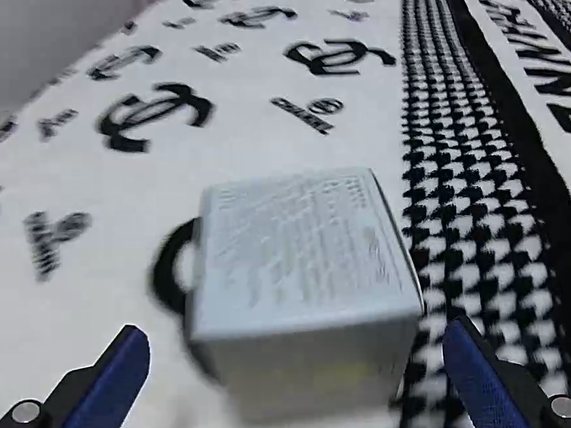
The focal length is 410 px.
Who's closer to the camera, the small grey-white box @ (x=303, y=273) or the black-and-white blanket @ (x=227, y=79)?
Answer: In the comparison between the small grey-white box @ (x=303, y=273) and the black-and-white blanket @ (x=227, y=79), the closer to the camera is the small grey-white box.
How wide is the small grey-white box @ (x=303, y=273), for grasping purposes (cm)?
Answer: The real-world width of the small grey-white box @ (x=303, y=273) is close to 6.1 centimetres.
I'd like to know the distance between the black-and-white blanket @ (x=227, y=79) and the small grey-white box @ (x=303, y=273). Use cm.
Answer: A straight line from the black-and-white blanket @ (x=227, y=79) to the small grey-white box @ (x=303, y=273) would be 29.9 centimetres long.
